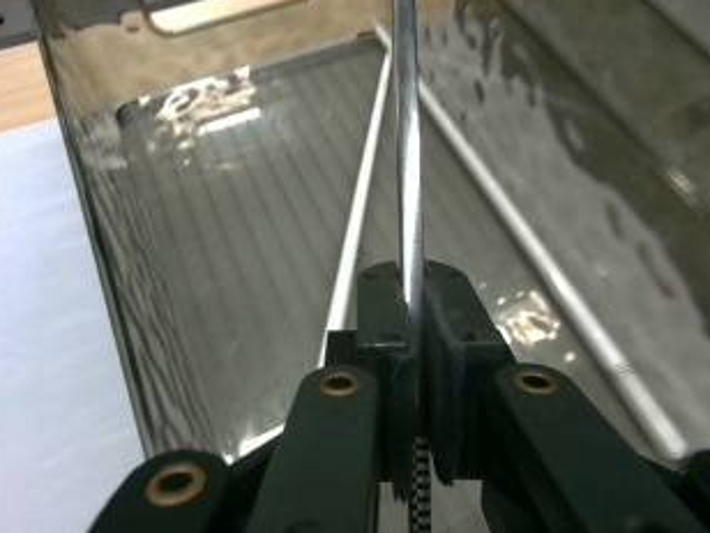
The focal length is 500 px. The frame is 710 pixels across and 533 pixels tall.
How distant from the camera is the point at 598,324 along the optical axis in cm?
19.2

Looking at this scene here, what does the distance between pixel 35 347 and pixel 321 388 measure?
0.170 meters

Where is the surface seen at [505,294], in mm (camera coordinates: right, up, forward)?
(62, -11, 202)

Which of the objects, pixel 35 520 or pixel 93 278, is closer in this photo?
pixel 35 520

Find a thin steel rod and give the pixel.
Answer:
(406, 139)

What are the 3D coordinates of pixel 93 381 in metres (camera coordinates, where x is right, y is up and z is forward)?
(-0.097, -0.043, 0.187)

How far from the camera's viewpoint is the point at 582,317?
19.4 cm

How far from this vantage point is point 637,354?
0.189 metres

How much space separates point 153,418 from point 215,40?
0.210 m

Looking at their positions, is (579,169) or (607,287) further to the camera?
(579,169)

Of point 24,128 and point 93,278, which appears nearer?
point 93,278

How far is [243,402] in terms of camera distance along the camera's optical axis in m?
0.181

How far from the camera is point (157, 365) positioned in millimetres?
132

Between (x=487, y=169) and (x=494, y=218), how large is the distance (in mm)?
24

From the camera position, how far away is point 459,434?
0.077m

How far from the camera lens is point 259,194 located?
22.6 cm

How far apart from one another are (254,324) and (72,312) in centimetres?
7.4

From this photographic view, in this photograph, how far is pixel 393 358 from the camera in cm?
7.8
